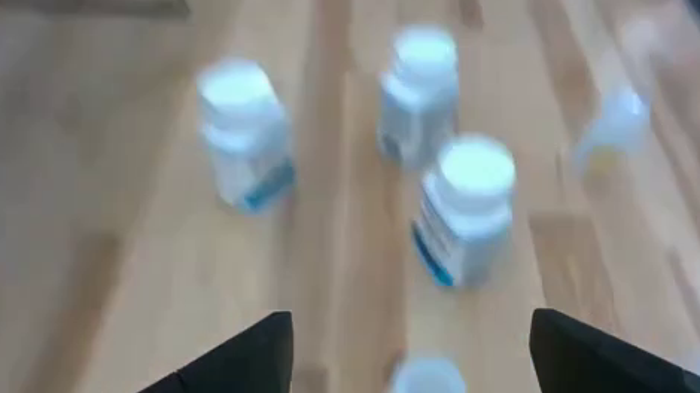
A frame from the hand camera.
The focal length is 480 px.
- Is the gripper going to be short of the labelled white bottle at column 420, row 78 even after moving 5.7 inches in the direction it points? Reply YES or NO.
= YES
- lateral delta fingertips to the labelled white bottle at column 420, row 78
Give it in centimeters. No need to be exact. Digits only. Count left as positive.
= -2
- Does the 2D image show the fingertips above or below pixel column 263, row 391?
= above
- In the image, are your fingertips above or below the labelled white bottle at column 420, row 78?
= below
